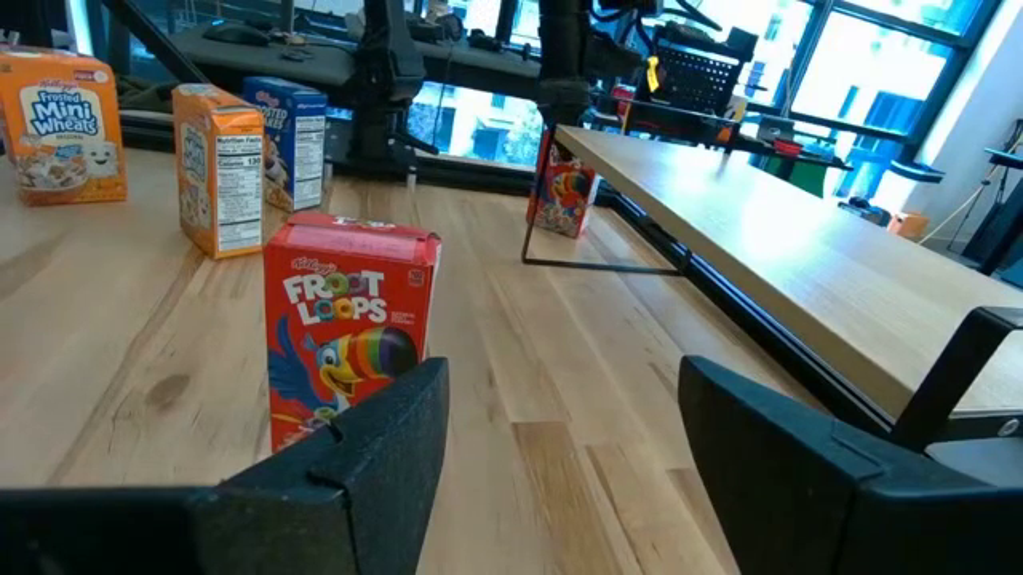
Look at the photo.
> The orange box at x=218, y=125 — how long is it?
13.5 centimetres
> From the camera's point of view, is the orange box at x=218, y=125 or the blue cereal box at x=293, y=104 farther away?
The blue cereal box
> How far is the red box at x=349, y=269 from where the picture was taken?
22.7 centimetres
